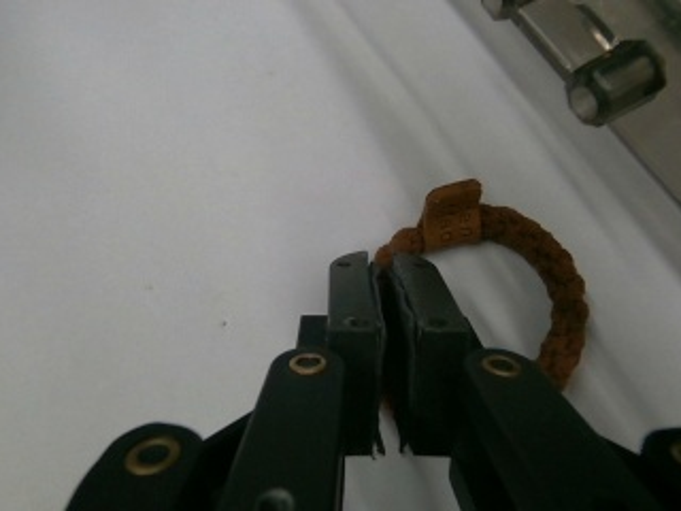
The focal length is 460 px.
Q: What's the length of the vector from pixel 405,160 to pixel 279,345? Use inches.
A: 2.3
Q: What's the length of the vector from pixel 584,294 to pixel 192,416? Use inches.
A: 3.8
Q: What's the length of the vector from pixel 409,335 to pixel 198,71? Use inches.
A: 4.1
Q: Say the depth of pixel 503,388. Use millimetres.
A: 64
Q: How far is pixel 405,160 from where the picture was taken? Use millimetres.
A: 124
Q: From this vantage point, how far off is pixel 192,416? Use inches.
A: 4.2
